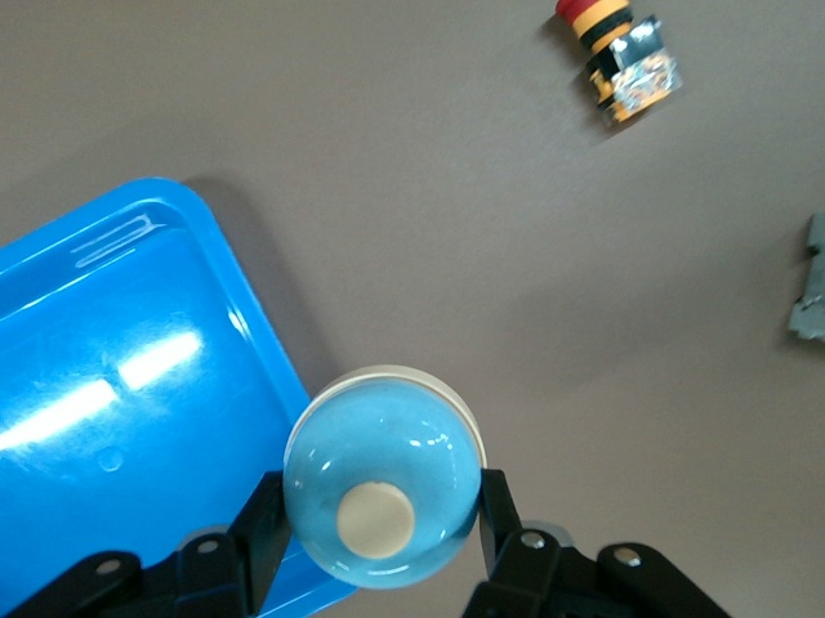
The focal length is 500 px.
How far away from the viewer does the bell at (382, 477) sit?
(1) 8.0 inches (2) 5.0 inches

2

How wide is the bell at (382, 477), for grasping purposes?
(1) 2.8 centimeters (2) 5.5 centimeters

2

